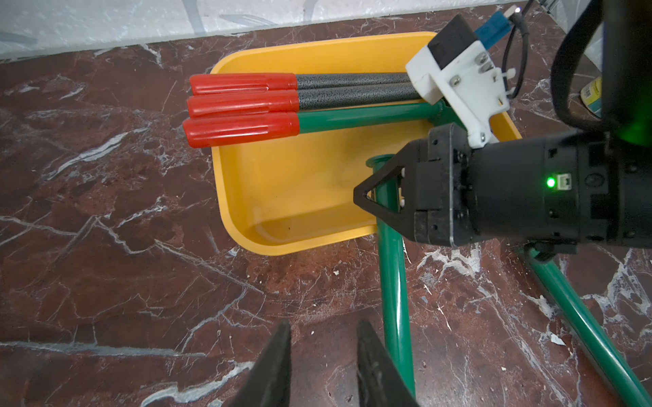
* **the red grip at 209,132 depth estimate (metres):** 0.214
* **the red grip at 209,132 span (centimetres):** 10.8
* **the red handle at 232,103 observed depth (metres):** 0.231
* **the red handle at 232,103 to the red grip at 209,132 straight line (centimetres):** 3.8
